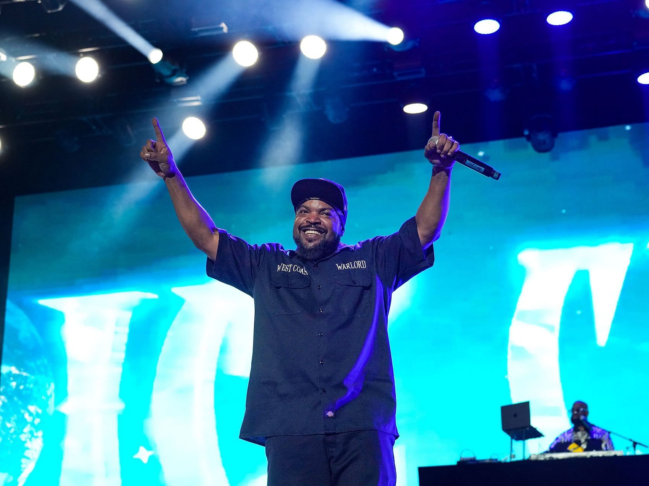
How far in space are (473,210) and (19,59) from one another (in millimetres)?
3433

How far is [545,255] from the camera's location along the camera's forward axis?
18.3 feet

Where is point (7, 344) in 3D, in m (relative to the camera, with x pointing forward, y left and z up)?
(6.13, 2.55, -0.81)

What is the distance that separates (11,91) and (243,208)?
1.92 m

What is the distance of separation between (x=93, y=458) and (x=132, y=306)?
3.88 ft

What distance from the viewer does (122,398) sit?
5.80 metres

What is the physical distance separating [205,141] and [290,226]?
1028 millimetres

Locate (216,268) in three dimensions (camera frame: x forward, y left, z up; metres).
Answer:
(2.32, 0.33, -0.08)

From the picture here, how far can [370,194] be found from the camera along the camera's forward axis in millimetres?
5962

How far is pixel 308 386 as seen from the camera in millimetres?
2034

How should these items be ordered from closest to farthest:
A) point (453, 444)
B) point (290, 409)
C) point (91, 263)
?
point (290, 409) < point (453, 444) < point (91, 263)

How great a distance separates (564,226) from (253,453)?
2.83 m

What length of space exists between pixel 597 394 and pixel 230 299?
9.02 ft

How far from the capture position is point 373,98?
570 cm

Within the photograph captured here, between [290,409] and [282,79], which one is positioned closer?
[290,409]

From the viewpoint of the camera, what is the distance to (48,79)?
5535 millimetres

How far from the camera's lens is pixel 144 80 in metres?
5.49

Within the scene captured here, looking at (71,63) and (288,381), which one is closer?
(288,381)

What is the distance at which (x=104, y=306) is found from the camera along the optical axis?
20.0 ft

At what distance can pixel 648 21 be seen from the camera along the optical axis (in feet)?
16.0

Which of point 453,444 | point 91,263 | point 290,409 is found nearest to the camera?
point 290,409

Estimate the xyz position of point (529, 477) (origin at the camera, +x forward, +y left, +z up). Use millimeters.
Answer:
(3350, -907, -1037)
